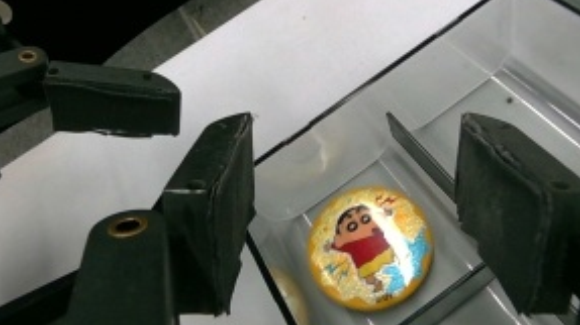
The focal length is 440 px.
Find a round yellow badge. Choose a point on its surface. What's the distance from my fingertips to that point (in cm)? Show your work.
Where the fingertips would meet: pixel (351, 142), depth ~ 11.2 cm
Round yellow badge: pixel (368, 241), depth ~ 15.1 cm
Forward = object depth - fingertip depth = 15.1 - 11.2 = 3.9 cm
Right of the fingertips ~ 0.9 cm
Down from the fingertips ~ 3.6 cm
Straight-line distance = sqrt(forward**2 + right**2 + down**2) = sqrt(3.9**2 + 0.9**2 + 3.6**2) = 5.4 cm
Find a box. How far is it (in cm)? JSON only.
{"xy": [538, 61], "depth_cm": 16.6}
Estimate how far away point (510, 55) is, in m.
0.176
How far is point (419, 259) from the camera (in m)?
0.143
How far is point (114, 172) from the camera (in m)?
0.222
